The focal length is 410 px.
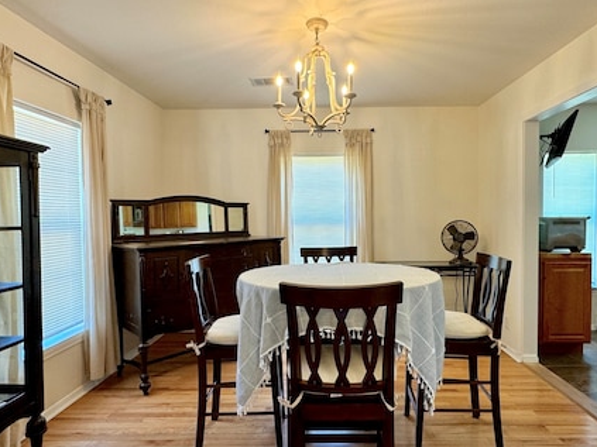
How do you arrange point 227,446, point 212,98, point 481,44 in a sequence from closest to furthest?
point 227,446 → point 481,44 → point 212,98

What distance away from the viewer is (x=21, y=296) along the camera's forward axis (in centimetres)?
186

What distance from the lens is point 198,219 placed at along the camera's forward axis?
13.5 ft

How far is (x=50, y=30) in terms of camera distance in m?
2.66

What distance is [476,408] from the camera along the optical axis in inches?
94.2

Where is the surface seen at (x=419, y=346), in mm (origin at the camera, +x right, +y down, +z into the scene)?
(563, 567, 1852)

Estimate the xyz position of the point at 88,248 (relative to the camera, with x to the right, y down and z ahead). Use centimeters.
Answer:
(-151, 18, 304)

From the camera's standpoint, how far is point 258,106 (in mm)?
4444

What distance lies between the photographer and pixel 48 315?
9.07 ft

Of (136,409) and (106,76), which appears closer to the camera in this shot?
(136,409)

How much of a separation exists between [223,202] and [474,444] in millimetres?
3211

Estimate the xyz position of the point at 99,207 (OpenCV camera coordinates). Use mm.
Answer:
(-1457, -113, 3101)

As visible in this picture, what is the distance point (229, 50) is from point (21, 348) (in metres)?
2.20

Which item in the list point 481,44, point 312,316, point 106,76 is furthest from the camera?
point 106,76

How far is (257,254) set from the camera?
12.7ft

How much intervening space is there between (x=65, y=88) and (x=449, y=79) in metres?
3.02

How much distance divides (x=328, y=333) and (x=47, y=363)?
6.38 ft

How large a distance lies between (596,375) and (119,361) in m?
3.81

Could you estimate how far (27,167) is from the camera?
184 centimetres

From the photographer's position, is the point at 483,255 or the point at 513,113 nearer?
the point at 483,255

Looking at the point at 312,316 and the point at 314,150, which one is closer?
the point at 312,316

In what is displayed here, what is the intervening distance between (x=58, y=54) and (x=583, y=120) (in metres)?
4.89

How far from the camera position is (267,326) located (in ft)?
6.12
